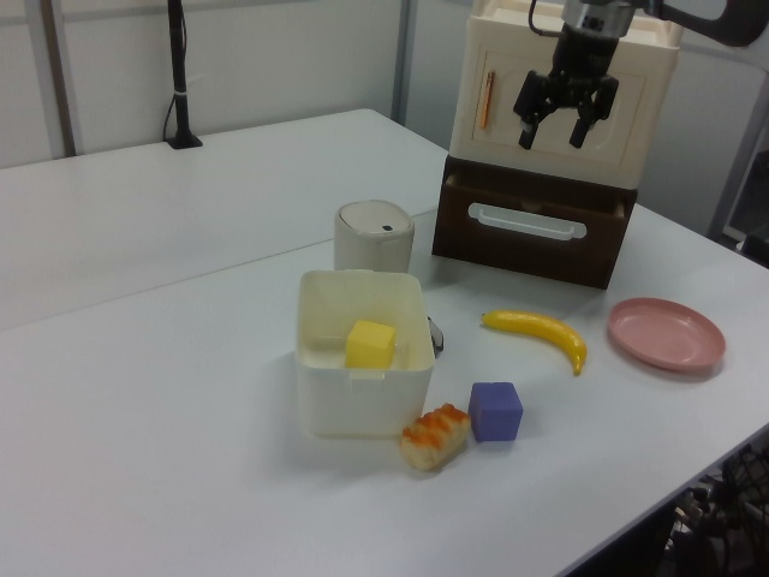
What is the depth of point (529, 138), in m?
1.01
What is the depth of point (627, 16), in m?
0.91
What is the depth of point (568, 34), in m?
0.95
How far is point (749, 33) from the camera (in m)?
0.66
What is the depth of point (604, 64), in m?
0.95
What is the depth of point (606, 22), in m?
0.91
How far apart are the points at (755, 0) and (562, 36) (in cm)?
32.8
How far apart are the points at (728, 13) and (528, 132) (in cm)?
36.3
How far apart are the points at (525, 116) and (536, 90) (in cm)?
3.6
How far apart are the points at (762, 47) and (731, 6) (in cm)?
4.7
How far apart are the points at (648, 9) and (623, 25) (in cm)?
19.2
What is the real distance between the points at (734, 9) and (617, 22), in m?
0.26
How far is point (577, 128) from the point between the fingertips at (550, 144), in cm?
4.9
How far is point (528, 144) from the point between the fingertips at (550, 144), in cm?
5.0
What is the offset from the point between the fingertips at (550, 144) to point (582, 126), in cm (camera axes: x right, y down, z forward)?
4.5, -2.6, 0.1
